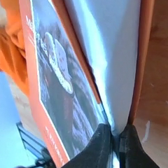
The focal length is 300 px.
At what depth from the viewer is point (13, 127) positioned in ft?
2.769

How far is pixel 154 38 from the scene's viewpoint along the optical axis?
22.8cm

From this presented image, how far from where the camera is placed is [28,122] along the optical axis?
28.86 inches

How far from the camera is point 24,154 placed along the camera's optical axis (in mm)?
865

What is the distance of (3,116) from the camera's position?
830 millimetres

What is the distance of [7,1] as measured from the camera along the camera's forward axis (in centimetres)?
36.2

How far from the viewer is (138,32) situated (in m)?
0.109

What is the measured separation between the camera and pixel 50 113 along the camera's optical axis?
0.270 metres

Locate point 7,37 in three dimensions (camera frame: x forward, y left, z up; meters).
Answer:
(0.560, 0.132, 0.082)

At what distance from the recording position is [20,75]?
19.03 inches
